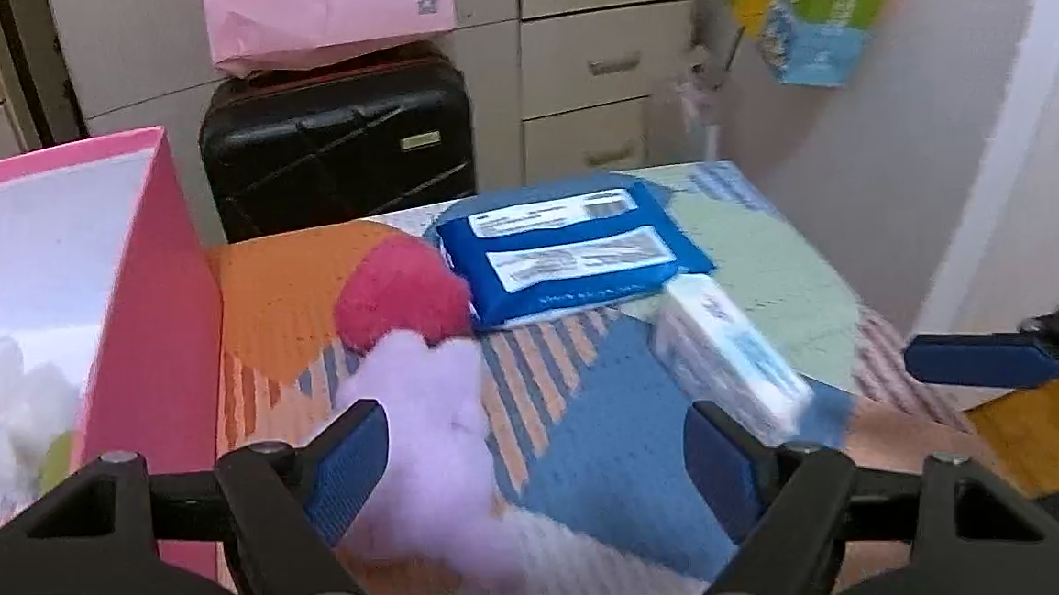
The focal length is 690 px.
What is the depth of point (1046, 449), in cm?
95.8
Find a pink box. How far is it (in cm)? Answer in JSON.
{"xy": [71, 252], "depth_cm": 29.1}
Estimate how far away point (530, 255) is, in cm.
33.9
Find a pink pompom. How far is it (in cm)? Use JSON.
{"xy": [402, 285], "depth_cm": 30.3}
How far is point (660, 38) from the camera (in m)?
1.19
